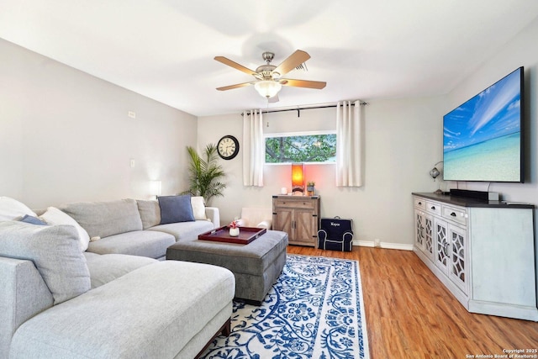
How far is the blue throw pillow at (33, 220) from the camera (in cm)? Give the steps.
Edge pixels: (21, 218), (47, 224)
Real size ≈ 22.1 cm
Apparent size = √((47 − 21)² + (224 − 218)²) = 27 px
Focal length ≈ 240 px
Depth = focal length × real size ÷ apparent size = 240 × 22.1 ÷ 27 = 196.4 cm
